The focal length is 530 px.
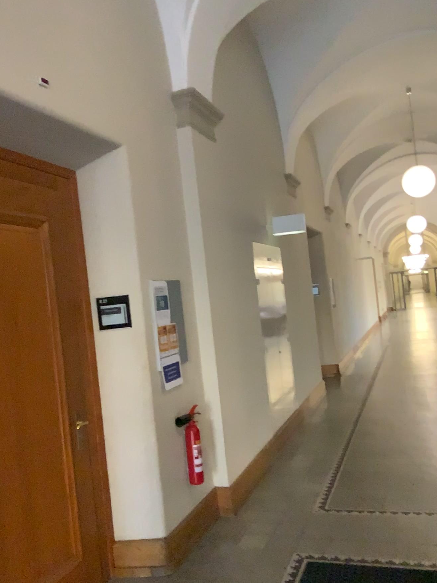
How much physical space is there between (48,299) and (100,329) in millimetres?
473

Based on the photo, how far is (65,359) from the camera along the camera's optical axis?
306 cm

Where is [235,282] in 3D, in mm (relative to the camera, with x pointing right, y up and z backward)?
(152, 83, -4716)

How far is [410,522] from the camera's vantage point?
3.57 m

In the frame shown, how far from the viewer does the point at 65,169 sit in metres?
3.23

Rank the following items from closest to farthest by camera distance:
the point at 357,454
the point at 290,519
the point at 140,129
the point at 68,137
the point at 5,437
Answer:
the point at 5,437 < the point at 68,137 < the point at 140,129 < the point at 290,519 < the point at 357,454

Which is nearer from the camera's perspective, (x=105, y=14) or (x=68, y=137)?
(x=68, y=137)

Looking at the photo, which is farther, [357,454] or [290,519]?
[357,454]

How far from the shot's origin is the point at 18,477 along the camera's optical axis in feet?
8.49

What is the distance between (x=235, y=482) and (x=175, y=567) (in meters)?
1.00

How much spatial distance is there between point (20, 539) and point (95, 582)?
772 millimetres

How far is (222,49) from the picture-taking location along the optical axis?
195 inches

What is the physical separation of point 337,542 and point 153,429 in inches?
54.9

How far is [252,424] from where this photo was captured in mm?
4727

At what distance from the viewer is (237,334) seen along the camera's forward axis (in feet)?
15.2

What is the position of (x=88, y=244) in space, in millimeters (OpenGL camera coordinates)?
(-826, 296, -3338)

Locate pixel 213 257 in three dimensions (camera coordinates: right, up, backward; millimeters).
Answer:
(-45, 281, -4318)

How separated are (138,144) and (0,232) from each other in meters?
1.20

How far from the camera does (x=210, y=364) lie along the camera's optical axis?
414 cm

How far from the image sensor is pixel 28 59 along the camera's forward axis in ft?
8.20

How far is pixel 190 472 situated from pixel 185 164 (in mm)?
2258

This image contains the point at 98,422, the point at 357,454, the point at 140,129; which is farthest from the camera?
the point at 357,454

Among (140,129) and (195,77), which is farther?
(195,77)
